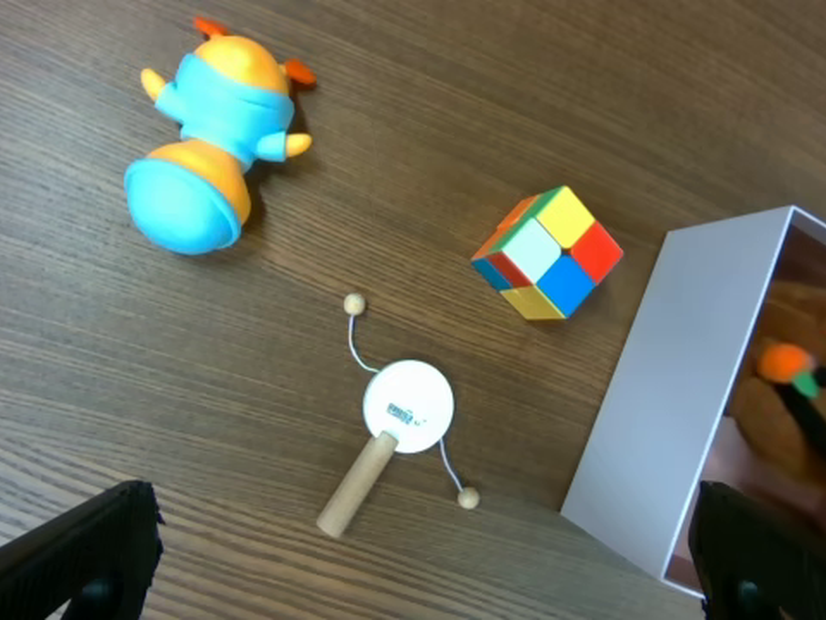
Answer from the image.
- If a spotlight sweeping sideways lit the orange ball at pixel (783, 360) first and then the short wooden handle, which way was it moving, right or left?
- Left.
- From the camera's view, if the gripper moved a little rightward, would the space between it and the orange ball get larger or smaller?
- Smaller.
